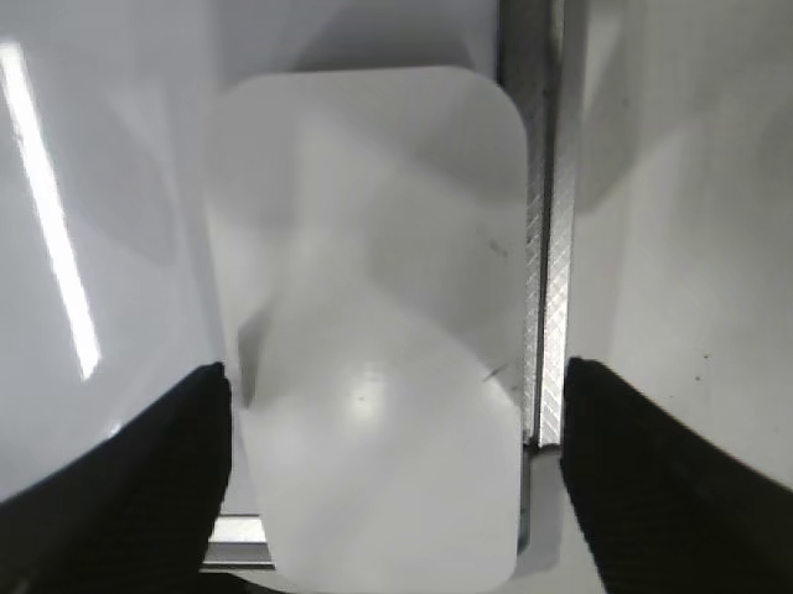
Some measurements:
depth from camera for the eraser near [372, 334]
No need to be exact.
The camera is 0.12 m from the eraser near [372, 334].
